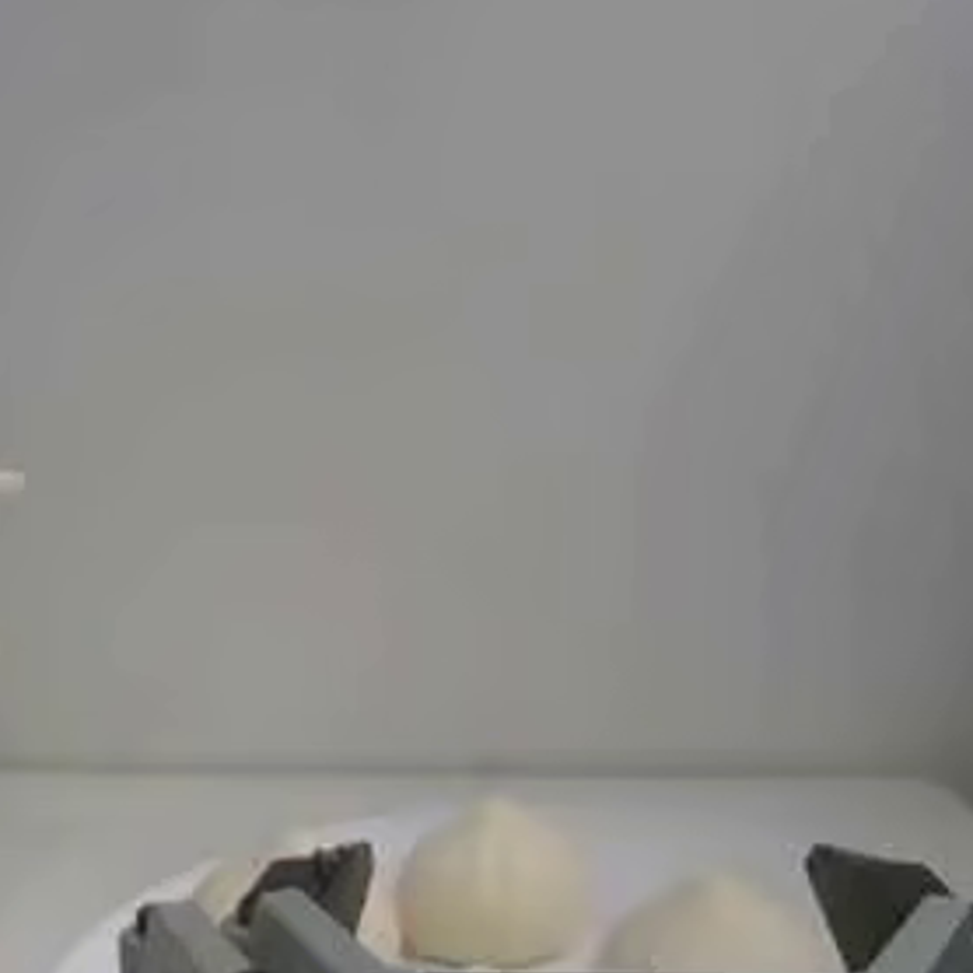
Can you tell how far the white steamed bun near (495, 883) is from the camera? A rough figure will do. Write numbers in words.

Forty-three centimetres

